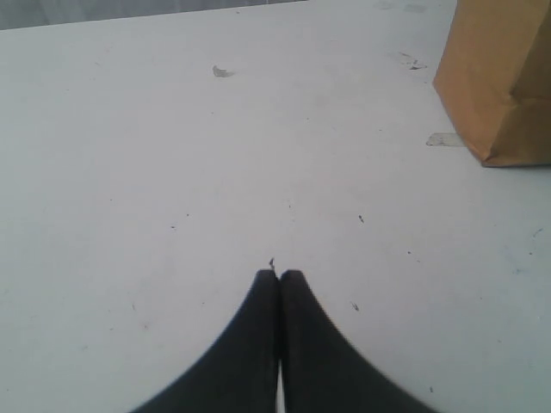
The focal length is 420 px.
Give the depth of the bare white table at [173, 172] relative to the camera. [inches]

~14.5 inches.

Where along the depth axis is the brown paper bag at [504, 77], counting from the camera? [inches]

~12.6 inches.

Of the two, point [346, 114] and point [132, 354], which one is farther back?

Point [346, 114].

